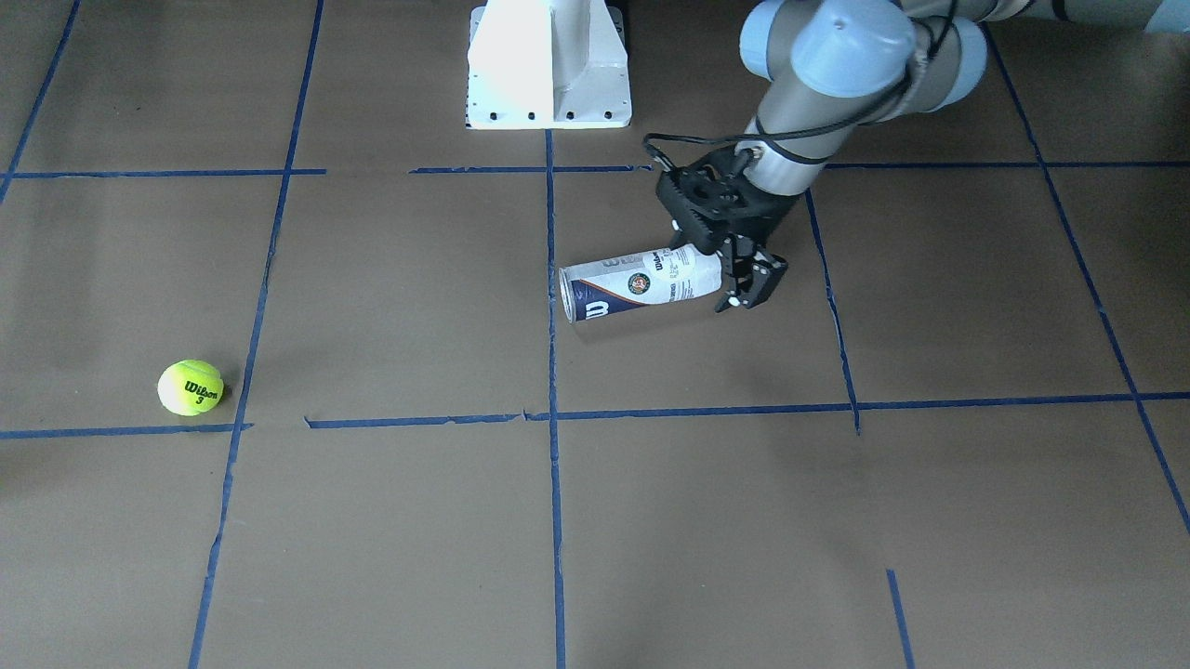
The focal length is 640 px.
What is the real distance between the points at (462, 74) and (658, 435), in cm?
67.8
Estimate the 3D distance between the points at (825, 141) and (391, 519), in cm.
62.8
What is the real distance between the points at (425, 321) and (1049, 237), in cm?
94.4
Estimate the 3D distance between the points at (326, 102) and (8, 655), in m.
0.819
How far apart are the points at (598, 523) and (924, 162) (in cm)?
77.1
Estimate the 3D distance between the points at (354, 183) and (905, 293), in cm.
83.0
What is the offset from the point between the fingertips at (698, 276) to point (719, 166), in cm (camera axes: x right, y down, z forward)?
-0.6, -8.2, -15.6
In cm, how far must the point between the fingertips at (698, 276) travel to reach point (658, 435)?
22.2
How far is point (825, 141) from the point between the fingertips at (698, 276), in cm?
24.1
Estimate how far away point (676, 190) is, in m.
0.554
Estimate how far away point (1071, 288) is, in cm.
95.3
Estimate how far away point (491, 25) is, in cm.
99.1
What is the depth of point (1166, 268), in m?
0.969
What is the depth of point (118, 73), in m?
1.032
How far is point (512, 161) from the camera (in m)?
1.000
